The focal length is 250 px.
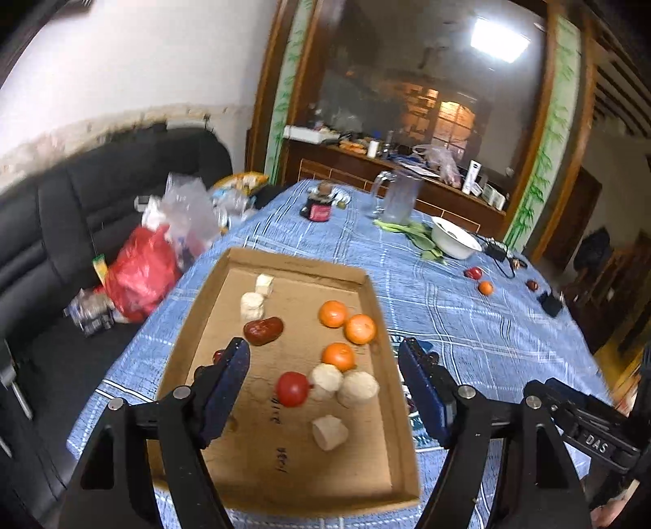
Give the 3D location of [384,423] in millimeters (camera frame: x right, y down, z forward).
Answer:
(58, 145, 207)

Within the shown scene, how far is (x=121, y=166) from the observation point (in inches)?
26.03

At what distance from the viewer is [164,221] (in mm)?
650

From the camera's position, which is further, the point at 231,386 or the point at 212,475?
the point at 212,475

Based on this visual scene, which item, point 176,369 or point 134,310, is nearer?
point 176,369

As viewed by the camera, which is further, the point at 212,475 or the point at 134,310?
the point at 134,310

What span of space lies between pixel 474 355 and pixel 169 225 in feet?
2.601

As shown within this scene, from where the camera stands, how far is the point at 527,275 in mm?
602

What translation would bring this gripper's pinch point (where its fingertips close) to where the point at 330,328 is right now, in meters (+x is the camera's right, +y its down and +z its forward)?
(0.008, 0.031, 0.164)

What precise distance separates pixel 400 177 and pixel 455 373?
0.440 m

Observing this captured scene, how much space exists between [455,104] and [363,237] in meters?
1.021

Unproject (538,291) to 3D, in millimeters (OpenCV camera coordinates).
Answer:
(623, 52, 531)

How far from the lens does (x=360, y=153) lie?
3.548 ft

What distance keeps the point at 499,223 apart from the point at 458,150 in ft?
1.368

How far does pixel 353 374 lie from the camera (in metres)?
0.215

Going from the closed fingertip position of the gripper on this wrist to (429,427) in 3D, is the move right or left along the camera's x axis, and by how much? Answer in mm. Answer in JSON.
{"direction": "right", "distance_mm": 36}

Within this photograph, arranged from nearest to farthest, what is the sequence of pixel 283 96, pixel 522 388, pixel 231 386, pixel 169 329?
pixel 231 386, pixel 169 329, pixel 522 388, pixel 283 96

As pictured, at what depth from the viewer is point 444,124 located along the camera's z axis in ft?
3.226

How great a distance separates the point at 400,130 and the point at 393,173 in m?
0.786

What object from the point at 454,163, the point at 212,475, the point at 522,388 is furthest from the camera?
the point at 454,163

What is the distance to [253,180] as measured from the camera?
123.2cm

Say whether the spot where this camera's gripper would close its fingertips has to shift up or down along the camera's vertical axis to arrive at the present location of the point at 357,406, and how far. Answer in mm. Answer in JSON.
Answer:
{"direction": "down", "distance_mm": 95}

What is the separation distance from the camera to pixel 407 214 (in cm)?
58.7

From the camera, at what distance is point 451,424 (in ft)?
0.199

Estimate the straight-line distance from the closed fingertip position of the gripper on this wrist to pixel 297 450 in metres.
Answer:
0.120

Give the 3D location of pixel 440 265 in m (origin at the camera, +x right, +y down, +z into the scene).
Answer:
(0.241, -0.018, 0.481)

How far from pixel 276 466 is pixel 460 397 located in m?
0.164
